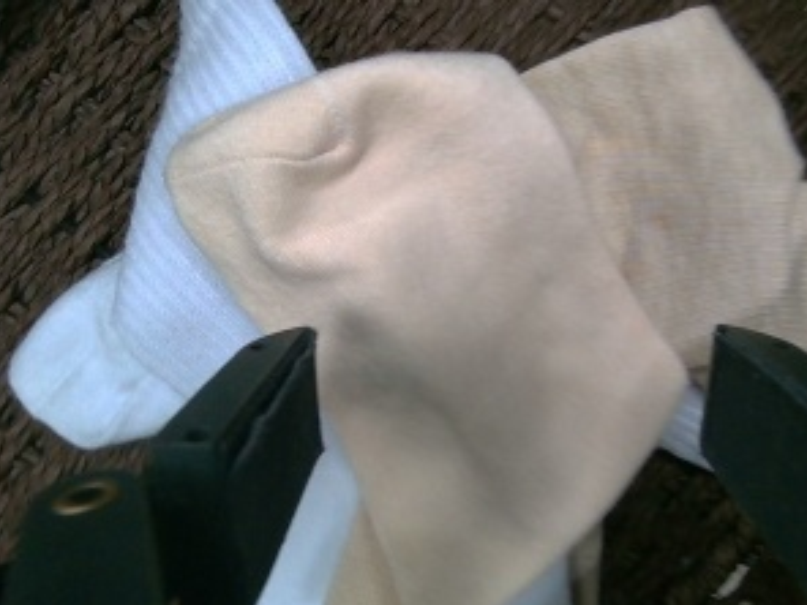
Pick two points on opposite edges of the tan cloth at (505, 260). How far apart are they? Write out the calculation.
True span ~ 10.0 cm
Opposite edges: (374, 60), (638, 463)
Span in the image = sqrt((638 - 374)**2 + (463 - 60)**2) = 482 px
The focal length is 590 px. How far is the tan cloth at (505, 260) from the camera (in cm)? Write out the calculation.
Depth = focal length * true span / span in the image = 590 * 10.0 / 482 = 12.2 cm
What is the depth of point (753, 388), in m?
0.084
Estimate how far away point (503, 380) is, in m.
0.126
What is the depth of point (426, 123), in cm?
11.5
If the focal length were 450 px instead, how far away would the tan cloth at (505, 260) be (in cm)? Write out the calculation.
Depth = focal length * true span / span in the image = 450 * 10.0 / 482 = 9.3 cm
